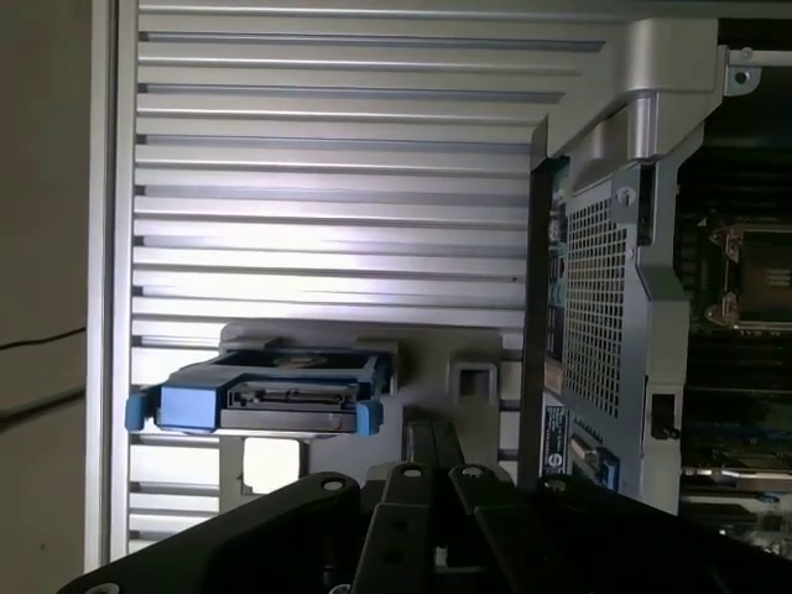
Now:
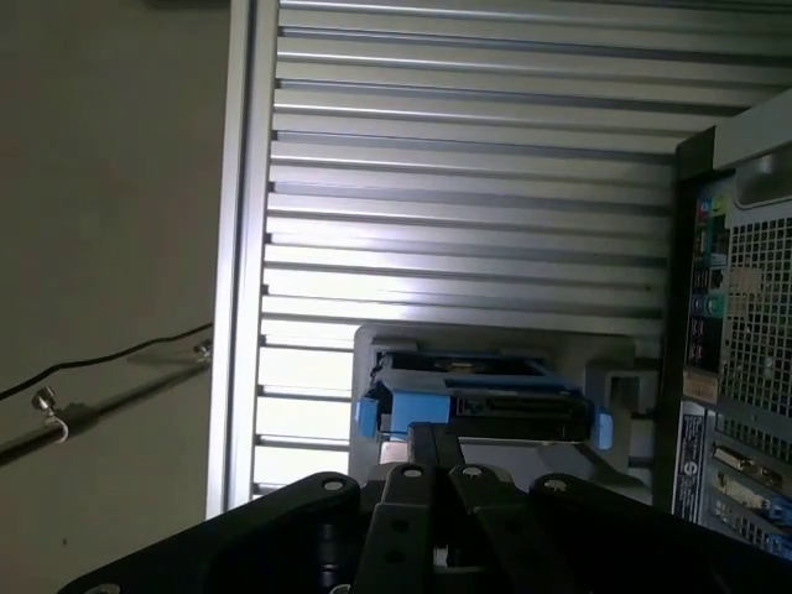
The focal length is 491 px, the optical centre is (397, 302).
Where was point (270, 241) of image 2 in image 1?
[141, 244]
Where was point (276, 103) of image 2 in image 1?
[140, 107]
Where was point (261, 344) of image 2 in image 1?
[134, 344]
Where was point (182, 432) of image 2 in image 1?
hidden
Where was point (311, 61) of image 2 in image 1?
[174, 65]
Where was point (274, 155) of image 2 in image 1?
[140, 158]
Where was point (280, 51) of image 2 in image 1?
[142, 56]
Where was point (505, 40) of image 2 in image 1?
[361, 36]
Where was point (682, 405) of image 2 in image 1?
[544, 396]
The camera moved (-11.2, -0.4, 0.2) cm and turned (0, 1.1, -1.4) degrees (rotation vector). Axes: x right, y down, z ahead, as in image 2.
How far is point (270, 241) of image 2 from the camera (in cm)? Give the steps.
Same point in image 1: (141, 244)
Lens distortion: small
Without the rotation = (141, 244) rotated by (0, -1.1, 1.4) degrees = (130, 237)
Disparity in x = 130 - 270 = -140 px
Pixels from centre = 130 - 397 = -267 px
Depth = (focal length * move right - pixels from centre * move ahead) / disparity = (491 * (-11.2) - (-267) * 0.2) / (-140) = (-5499.2 - (-53.4)) / (-140) = -5445.8 / (-140) = 38.9 cm
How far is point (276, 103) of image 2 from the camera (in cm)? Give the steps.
Same point in image 1: (140, 107)
Lens distortion: small
Without the rotation = (140, 107) rotated by (0, -1.1, 1.4) degrees = (133, 99)
Disparity in x = 133 - 276 = -143 px
Pixels from centre = 133 - 397 = -264 px
Depth = (focal length * move right - pixels from centre * move ahead) / disparity = (491 * (-11.2) - (-264) * 0.2) / (-143) = (-5499.2 - (-52.8)) / (-143) = -5446.4 / (-143) = 38.1 cm
